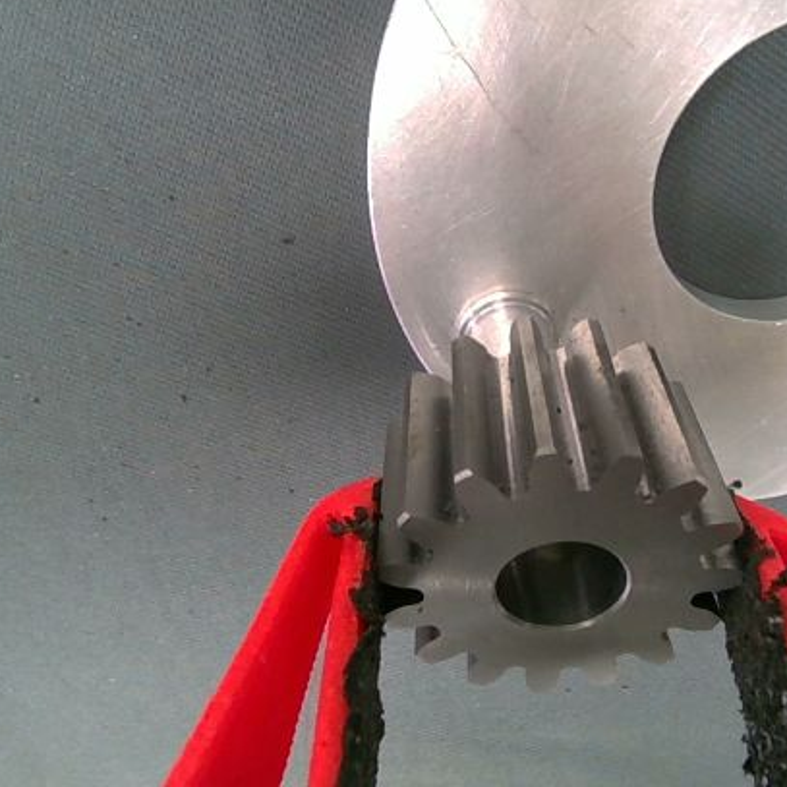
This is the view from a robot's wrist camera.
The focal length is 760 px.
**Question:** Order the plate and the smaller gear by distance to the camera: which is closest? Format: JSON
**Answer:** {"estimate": "smaller gear"}

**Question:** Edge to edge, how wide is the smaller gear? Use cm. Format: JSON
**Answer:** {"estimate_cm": 3.9}

